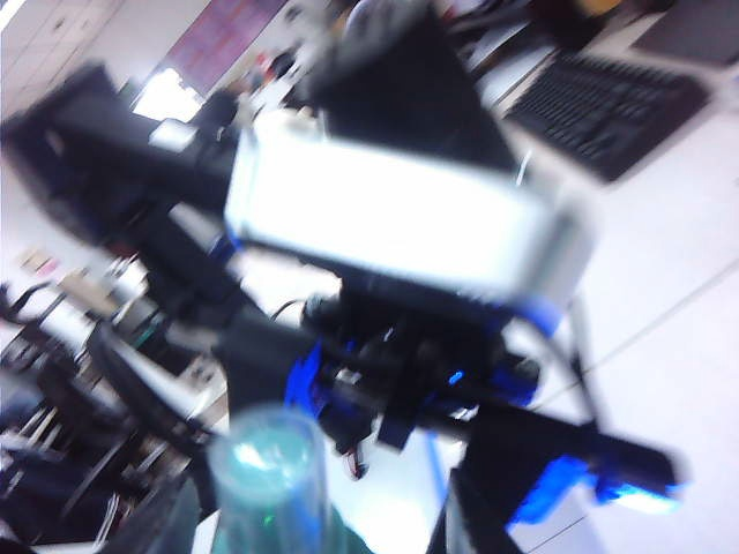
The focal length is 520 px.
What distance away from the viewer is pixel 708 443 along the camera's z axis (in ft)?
1.066

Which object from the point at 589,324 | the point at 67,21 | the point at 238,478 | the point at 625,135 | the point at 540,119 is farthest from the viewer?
the point at 67,21

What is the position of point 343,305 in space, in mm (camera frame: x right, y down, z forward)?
(-11, 10, 170)

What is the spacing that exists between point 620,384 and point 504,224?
0.360m

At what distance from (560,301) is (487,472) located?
0.239 ft

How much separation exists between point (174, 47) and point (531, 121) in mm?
5069

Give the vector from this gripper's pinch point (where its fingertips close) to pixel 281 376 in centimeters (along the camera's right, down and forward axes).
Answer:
(-1.9, -0.8, 5.7)

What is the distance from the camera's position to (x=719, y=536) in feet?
0.939

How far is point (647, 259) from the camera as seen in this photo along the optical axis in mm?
468

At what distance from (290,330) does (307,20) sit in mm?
5122

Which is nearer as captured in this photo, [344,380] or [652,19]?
[344,380]

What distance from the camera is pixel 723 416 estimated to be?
0.329 m

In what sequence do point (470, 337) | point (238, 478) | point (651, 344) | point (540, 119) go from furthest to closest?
point (540, 119)
point (651, 344)
point (470, 337)
point (238, 478)

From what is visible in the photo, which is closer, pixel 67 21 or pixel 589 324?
pixel 589 324

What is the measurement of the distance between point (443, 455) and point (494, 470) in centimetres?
35.5

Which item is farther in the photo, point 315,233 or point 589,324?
point 589,324

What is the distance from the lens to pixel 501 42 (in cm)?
110.3

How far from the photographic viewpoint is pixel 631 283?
46.2 cm

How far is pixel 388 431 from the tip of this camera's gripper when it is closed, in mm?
67

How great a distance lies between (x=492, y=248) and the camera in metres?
0.091

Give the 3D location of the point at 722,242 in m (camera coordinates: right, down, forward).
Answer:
(0.276, -0.026, 0.421)

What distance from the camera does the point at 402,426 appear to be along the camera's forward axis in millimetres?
158

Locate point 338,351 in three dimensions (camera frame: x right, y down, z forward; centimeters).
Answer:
(-1.2, 2.4, 16.6)

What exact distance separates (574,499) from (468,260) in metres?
0.335

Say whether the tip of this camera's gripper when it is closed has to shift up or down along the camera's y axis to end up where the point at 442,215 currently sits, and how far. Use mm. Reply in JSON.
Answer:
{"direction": "up", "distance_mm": 48}

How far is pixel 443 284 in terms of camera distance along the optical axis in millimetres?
94

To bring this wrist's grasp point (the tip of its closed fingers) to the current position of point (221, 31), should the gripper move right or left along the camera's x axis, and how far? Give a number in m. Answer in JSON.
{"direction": "left", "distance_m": 1.431}
